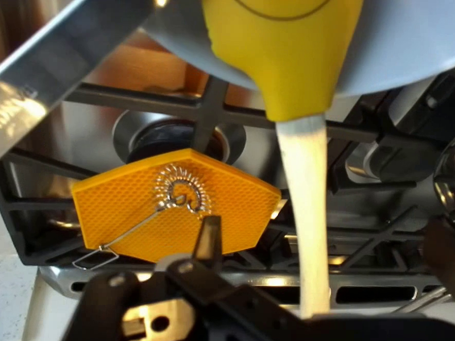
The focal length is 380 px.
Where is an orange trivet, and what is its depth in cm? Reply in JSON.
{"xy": [133, 222], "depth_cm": 32.9}
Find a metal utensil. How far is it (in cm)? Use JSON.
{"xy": [10, 113], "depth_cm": 13.4}
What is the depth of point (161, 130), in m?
0.32
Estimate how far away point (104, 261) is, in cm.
39.1
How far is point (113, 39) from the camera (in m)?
0.13
